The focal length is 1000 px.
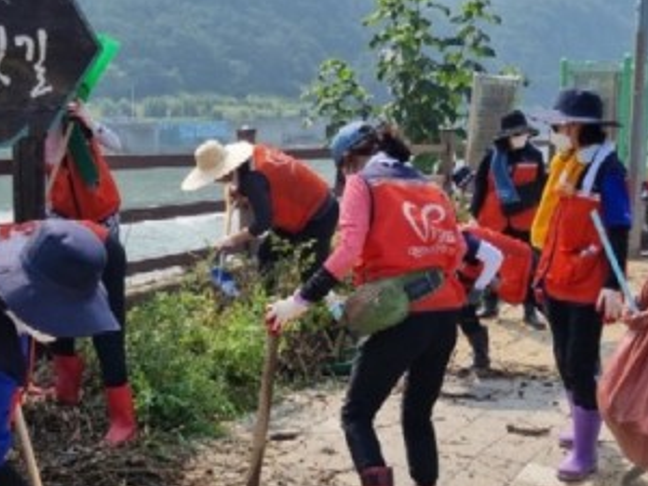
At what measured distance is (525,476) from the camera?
4881 millimetres

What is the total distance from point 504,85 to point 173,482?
688 centimetres

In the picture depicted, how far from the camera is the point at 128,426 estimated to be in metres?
4.78

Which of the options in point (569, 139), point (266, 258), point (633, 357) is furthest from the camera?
point (266, 258)

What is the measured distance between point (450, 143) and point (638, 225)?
439 cm

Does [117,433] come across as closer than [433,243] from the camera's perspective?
No

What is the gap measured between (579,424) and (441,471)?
709mm

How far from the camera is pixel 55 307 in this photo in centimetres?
227

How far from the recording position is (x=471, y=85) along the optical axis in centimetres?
1056

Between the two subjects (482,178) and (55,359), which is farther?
(482,178)

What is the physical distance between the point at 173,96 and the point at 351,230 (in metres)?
78.2

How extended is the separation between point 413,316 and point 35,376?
2523 millimetres

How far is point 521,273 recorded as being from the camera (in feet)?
15.5

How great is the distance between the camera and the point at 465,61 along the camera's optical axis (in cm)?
1061

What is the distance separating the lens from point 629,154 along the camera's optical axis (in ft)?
45.1

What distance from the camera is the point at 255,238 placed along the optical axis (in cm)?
646

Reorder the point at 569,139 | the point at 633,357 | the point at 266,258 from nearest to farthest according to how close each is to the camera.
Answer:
1. the point at 633,357
2. the point at 569,139
3. the point at 266,258

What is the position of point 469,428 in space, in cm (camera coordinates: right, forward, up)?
(82, 561, -105)

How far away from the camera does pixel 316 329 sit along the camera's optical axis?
6.67 metres

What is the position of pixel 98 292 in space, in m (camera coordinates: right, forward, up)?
(-0.55, 2.40, -0.12)

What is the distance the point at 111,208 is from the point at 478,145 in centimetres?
586

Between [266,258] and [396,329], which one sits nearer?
[396,329]

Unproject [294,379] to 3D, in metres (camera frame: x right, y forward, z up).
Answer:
(-0.19, 6.45, -0.89)
